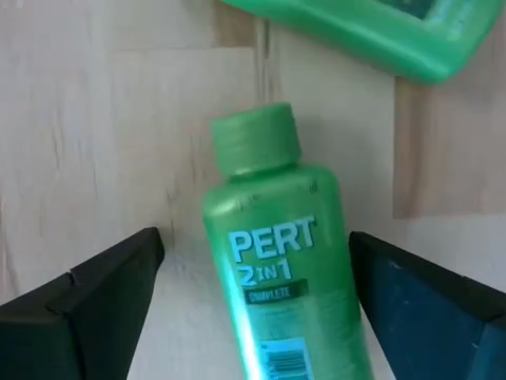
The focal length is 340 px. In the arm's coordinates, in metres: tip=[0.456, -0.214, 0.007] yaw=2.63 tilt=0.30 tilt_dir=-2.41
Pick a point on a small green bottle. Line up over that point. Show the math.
Small green bottle: at (288, 276)
Going straight down, the gripper lands at: (253, 252)
Gap right in the picture ≈ 0.004 m
Gap up in the picture ≈ 0.001 m
Picture right, in the arm's axes = (cos(yaw), sin(yaw)) = (cos(2.63), sin(2.63)) = (-0.872, 0.490)
Picture up, in the arm's axes = (-sin(yaw), cos(yaw)) = (-0.490, -0.872)
Move = gap right * picture right + gap up * picture up = 0.004 * (-0.872, 0.490) + 0.001 * (-0.490, -0.872) = (-0.004, 0.001) m
Goal = tip + move = (0.456, -0.214) + (-0.004, 0.001) = (0.452, -0.213) m
Distance to move = sqrt((-0.004)^2 + 0.001^2) = 0.004 m
Lined up to begin with (within 0.02 m)? 0.004 < 0.02, so yes
